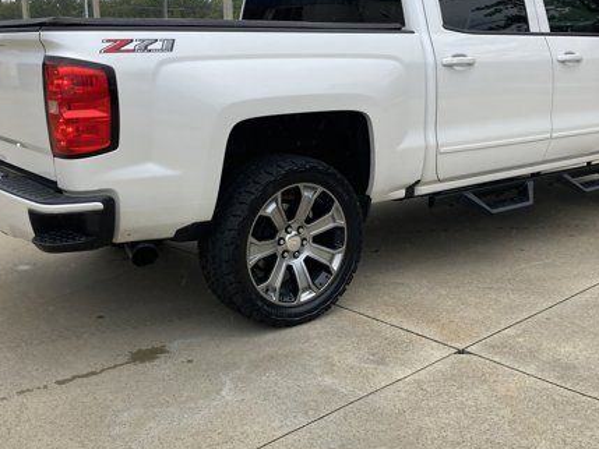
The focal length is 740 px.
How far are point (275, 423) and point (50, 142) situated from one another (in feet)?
4.88

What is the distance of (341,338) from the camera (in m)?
3.74

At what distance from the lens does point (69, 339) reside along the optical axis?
3.82 m

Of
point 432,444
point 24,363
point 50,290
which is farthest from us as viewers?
point 50,290

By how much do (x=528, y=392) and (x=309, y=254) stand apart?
4.28 ft

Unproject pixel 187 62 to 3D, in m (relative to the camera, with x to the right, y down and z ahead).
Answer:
(-0.48, -0.70, 3.17)

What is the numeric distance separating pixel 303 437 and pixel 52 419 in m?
1.03

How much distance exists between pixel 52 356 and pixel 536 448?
2257 mm

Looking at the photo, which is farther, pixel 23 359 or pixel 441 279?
pixel 441 279

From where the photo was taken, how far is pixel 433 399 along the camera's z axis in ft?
10.1

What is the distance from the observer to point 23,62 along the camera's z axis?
3.24 metres

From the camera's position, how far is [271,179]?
141 inches

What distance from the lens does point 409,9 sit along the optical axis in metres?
4.08

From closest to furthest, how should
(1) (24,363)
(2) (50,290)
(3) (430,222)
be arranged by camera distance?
1. (1) (24,363)
2. (2) (50,290)
3. (3) (430,222)

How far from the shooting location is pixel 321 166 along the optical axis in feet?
12.3

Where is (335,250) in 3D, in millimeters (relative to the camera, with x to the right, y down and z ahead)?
(194, 137, 3940)

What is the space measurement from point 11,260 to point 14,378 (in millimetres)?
1931

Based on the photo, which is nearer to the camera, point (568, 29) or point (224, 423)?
point (224, 423)

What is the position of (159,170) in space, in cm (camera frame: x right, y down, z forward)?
(-60, -23, 320)

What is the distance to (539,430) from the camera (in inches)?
112

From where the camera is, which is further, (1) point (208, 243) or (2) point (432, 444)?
(1) point (208, 243)

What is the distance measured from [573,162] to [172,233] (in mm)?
3136

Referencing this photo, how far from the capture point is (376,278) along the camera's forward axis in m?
4.62
